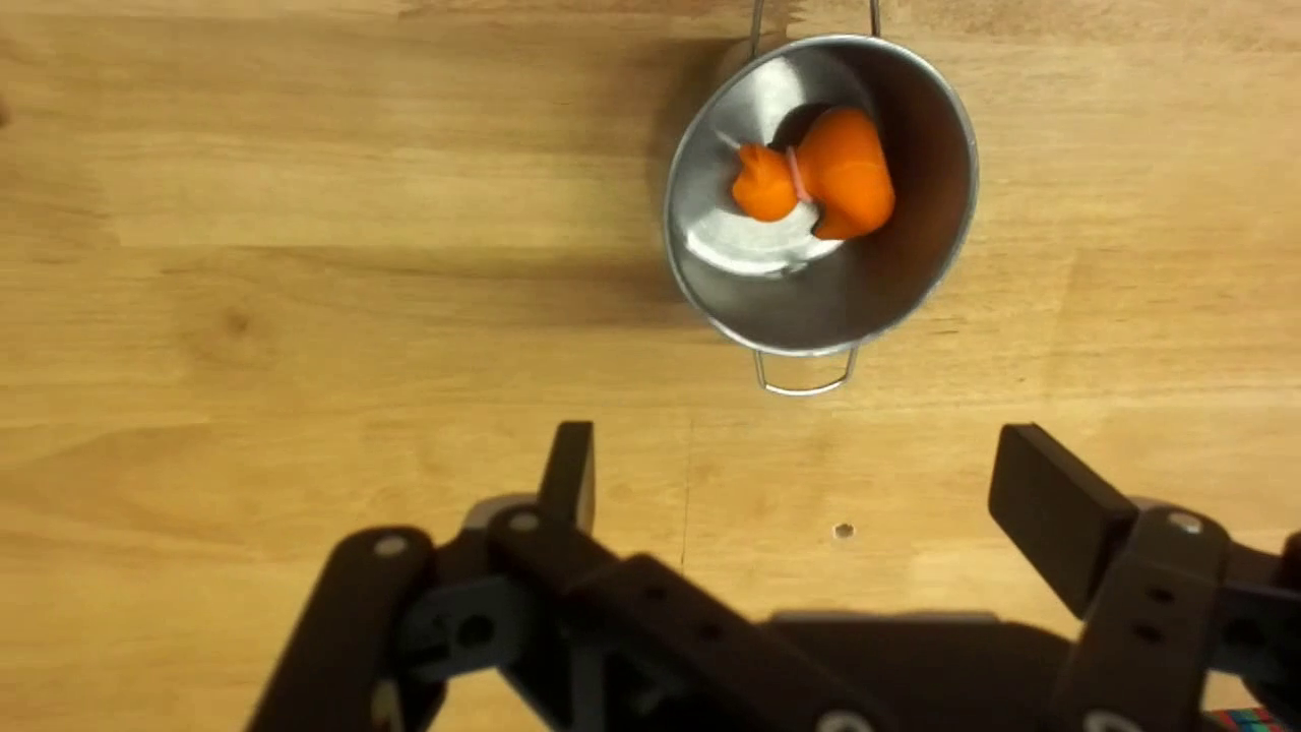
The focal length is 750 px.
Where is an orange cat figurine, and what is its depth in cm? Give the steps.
Pixel: (828, 171)
Edge pixels: (736, 202), (884, 161)
Apparent size = sqrt((884 - 736)**2 + (202 - 161)**2) = 154 px
Actual size ~ 5.1 cm
Distance from the camera = focal length * actual size / apparent size = 750 * 5.1 / 154 = 24.8 cm
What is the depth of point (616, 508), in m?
0.353
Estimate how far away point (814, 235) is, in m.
0.278
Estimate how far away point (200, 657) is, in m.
0.373
